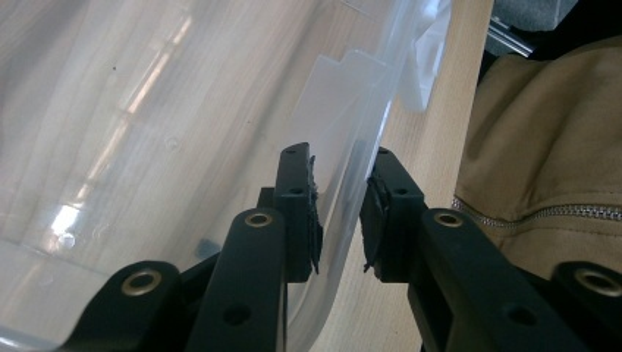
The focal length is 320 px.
<question>Point x=150, y=280 and point x=118, y=201: which one is nearer to the camera?</question>
<answer>Point x=150, y=280.</answer>
<question>Of point x=74, y=24 and point x=588, y=109, which one is farther from the camera?</question>
<answer>Point x=588, y=109.</answer>
<question>Depth of point x=194, y=57 from the viewer? A rough figure will do.</question>
<answer>19 cm.</answer>
<question>Give me the depth of point x=88, y=233. A rough figure will do.</question>
<answer>15 cm.</answer>
<question>Next, the distance between point x=159, y=175 and point x=118, y=201. A rough figure will do.</question>
<answer>2 cm.</answer>
<question>How far is it from point x=588, y=109 over to point x=88, y=233? A rough figure will do.</question>
<answer>31 cm.</answer>
